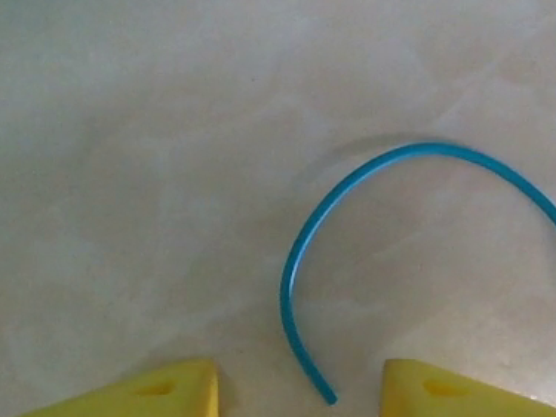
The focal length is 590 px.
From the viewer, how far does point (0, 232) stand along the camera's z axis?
0.094m

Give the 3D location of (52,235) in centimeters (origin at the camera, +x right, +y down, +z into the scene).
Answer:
(-3.6, 0.4, 9.4)

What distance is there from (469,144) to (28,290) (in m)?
0.075

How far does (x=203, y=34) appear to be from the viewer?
92 millimetres

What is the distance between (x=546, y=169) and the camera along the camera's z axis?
95 mm

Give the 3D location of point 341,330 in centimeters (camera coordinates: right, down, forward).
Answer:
(1.1, 2.0, 9.7)

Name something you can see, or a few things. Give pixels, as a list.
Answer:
- blue wire (454, 152)

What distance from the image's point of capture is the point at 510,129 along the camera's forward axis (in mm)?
94

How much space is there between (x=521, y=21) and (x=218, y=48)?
50 millimetres

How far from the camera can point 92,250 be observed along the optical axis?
0.095 meters

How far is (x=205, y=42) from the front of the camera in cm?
9.2

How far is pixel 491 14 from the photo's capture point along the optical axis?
0.092m

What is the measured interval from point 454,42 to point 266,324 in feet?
0.181

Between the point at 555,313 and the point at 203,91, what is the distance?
69 millimetres

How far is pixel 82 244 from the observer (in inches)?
3.72
